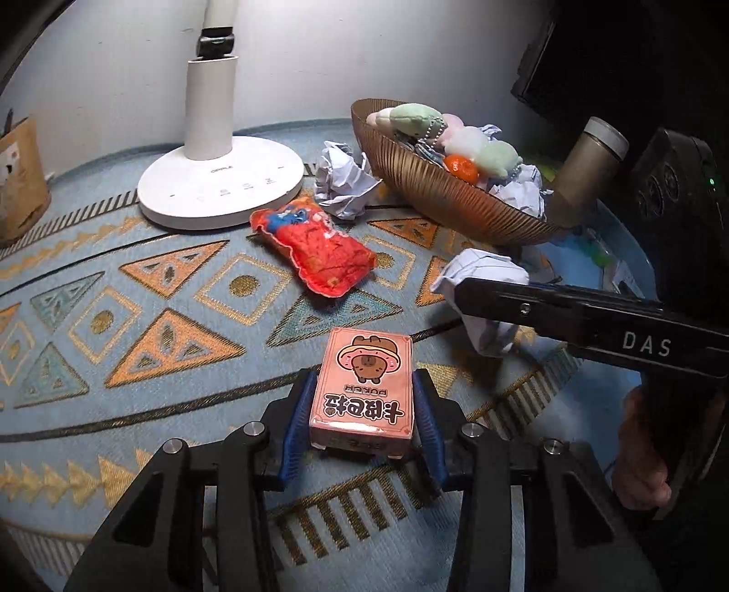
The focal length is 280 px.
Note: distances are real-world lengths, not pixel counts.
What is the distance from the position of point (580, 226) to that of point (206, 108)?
61.3 centimetres

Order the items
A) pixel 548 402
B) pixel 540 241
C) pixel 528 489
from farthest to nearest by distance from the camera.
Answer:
1. pixel 540 241
2. pixel 548 402
3. pixel 528 489

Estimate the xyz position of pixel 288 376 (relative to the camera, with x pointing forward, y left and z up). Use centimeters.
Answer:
(13.6, 3.7, -3.7)

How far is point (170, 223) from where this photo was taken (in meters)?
0.163

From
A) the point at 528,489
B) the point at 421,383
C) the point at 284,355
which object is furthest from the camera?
the point at 284,355

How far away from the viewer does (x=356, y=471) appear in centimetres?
11.5

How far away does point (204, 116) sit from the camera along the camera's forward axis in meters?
0.176

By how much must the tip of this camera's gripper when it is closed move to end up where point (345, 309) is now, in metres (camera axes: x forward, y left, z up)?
(0.040, 0.009, 0.031)

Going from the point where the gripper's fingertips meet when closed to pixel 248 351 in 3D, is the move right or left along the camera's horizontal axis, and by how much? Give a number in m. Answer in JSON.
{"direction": "left", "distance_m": 0.060}

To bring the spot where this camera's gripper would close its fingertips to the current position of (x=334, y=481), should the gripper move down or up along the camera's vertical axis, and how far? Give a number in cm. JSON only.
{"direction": "down", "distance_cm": 4.7}

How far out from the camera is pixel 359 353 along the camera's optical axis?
124 mm

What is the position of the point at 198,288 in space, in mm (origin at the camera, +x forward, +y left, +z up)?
(151, 100, 9)

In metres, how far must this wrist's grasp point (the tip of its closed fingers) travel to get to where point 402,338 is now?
0.027

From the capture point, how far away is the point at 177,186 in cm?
17.9

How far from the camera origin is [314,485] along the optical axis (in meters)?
0.106

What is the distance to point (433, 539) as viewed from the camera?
0.098 metres

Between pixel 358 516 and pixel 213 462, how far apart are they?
2.98 inches

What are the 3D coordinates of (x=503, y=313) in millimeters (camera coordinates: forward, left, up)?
(117, -65, -5)

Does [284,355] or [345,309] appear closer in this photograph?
[284,355]

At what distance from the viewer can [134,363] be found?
112 mm

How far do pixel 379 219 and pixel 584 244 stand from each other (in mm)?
415

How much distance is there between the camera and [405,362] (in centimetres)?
12.4

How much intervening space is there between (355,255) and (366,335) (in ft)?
0.198

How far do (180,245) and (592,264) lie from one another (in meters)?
0.559

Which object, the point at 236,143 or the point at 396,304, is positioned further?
the point at 236,143

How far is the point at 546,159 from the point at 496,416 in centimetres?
62.8
